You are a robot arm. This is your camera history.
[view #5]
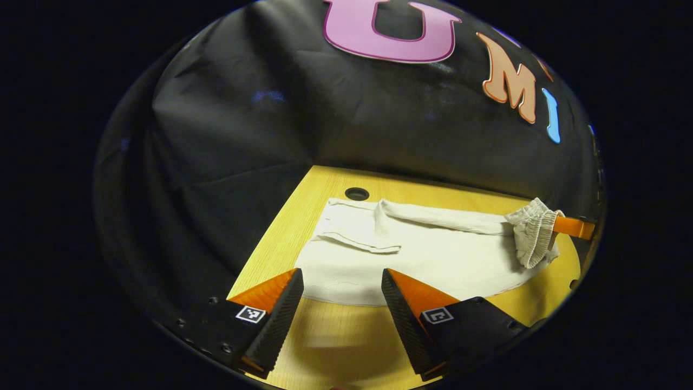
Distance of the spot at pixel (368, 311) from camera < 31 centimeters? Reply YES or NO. YES
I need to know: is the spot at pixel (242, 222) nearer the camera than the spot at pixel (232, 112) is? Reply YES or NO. NO
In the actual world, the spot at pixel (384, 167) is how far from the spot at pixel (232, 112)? 38.4 centimeters
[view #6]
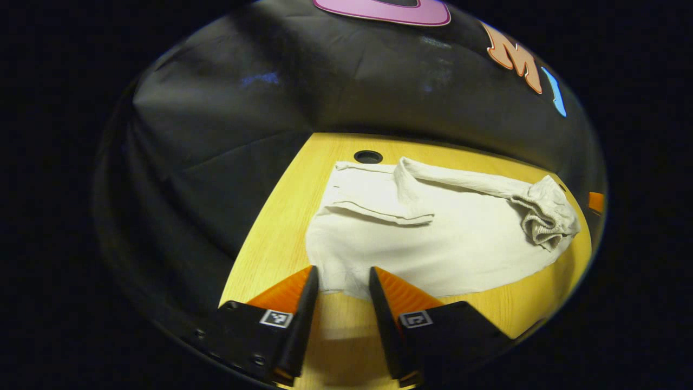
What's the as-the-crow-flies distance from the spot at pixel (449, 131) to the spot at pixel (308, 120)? 31.9 centimeters
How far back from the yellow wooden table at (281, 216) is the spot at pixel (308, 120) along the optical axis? 13.5 centimeters
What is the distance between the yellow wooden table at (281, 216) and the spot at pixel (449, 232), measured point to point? 19.4 centimeters
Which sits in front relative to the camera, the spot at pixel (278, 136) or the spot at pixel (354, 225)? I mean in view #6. The spot at pixel (354, 225)
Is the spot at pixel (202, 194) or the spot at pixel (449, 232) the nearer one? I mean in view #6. The spot at pixel (449, 232)
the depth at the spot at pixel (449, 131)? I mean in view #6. 31.8 centimeters
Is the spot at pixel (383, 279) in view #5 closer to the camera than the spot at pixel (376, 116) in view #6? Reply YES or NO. YES
